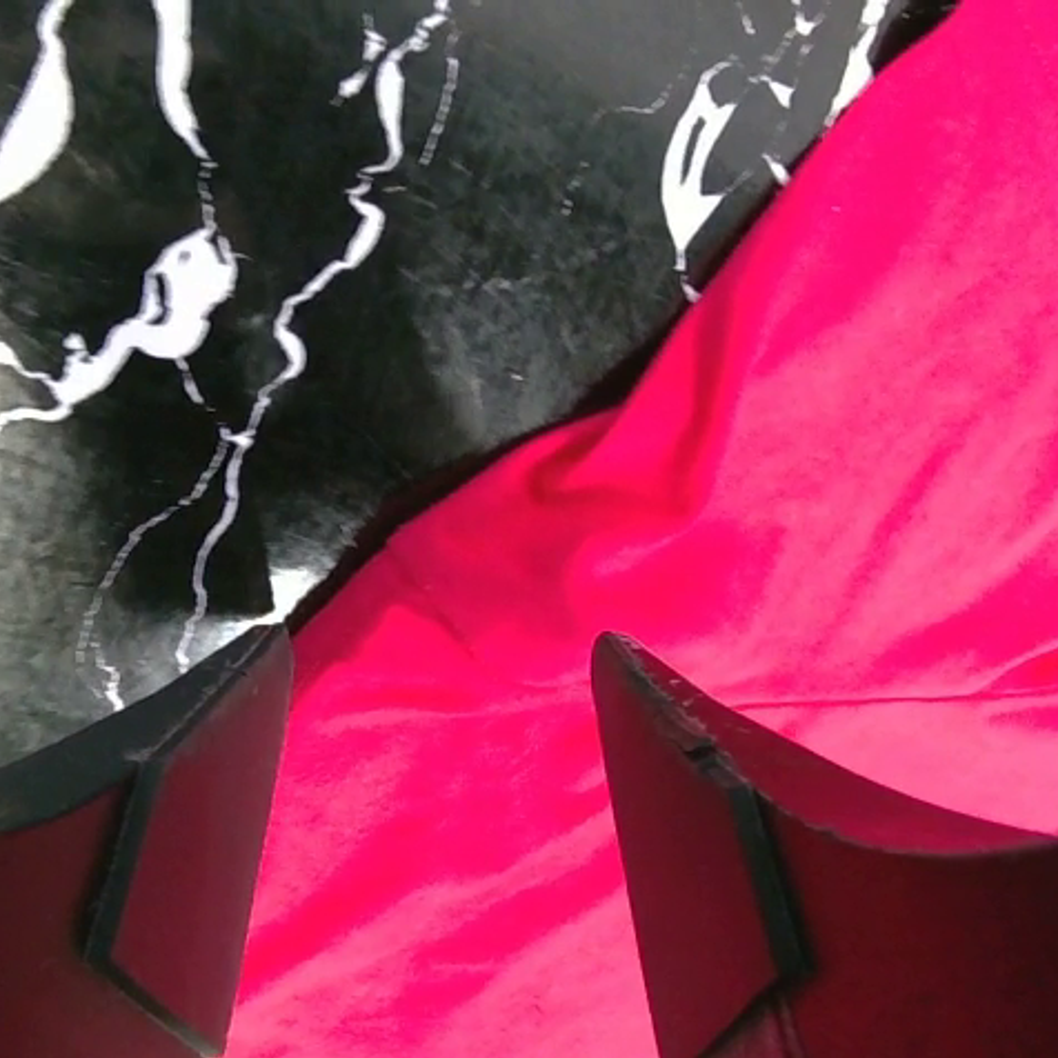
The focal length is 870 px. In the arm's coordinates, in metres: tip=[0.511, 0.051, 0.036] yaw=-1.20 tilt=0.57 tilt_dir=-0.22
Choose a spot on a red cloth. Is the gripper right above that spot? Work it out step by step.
Red cloth: at (865, 505)
Where the gripper would land: (421, 624)
Error right in the picture ~ 0.104 m
Error up in the picture ~ 0.010 m
Picture right, in the arm's axes = (cos(yaw), sin(yaw)) = (cos(-1.20), sin(-1.20)) = (0.362, -0.932)
Picture up, in the arm's axes = (-sin(yaw), cos(yaw)) = (0.932, 0.362)
Move = error right * picture right + error up * picture up = 0.104 * (0.362, -0.932) + 0.010 * (0.932, 0.362) = (0.047, -0.093) m
Target = tip + move = (0.511, 0.051) + (0.047, -0.093) = (0.558, -0.042) m
Distance to move = sqrt(0.047**2 + (-0.093)**2) = 0.104 m
Lined up (within 0.02 m)? 0.104 >= 0.02, so no
